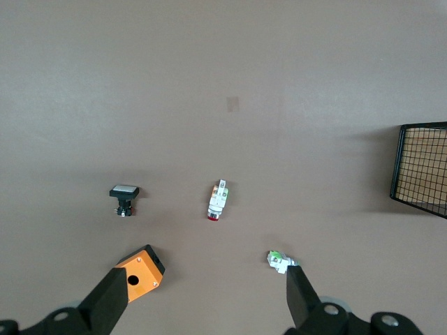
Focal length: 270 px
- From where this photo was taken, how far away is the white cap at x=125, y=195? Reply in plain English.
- In this image, the depth of the white cap at x=125, y=195 is roughly 21.0 inches.
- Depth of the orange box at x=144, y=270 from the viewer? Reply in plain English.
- Seen from the camera, the orange box at x=144, y=270 lies at a depth of 20.5 inches.
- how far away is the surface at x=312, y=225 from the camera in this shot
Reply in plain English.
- The distance between the camera and the surface at x=312, y=225 comes out to 22.8 inches.
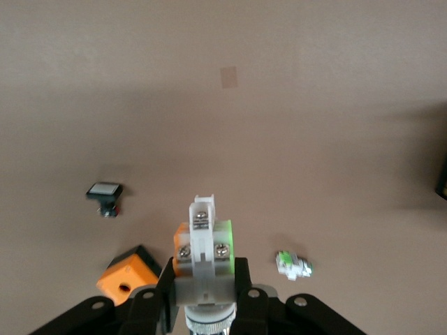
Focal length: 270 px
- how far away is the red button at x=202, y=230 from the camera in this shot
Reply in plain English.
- From the look of it, the red button at x=202, y=230 is 5.3 inches from the camera.
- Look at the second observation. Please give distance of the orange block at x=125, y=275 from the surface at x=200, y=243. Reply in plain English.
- The orange block at x=125, y=275 and the surface at x=200, y=243 are 15.4 inches apart.
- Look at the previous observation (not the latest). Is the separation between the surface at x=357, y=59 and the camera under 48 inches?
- yes
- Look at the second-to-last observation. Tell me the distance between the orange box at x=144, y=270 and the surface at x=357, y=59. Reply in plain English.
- The orange box at x=144, y=270 and the surface at x=357, y=59 are 23.2 inches apart.
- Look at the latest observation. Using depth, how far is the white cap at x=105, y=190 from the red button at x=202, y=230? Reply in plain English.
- From the white cap at x=105, y=190 to the red button at x=202, y=230 it is 14.5 inches.
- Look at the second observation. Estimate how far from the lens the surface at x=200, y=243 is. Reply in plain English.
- Relative to the camera, the surface at x=200, y=243 sits at a depth of 5.3 inches.
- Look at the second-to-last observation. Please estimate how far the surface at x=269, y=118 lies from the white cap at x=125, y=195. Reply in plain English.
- Measured in 3D, the distance from the surface at x=269, y=118 to the white cap at x=125, y=195 is 12.9 inches.
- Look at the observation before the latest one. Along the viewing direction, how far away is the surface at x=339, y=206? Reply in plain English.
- The depth of the surface at x=339, y=206 is 22.6 inches.
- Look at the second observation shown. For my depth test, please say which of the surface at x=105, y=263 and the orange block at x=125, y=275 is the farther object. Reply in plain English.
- Measured from the camera, the farther of the surface at x=105, y=263 and the orange block at x=125, y=275 is the surface at x=105, y=263.
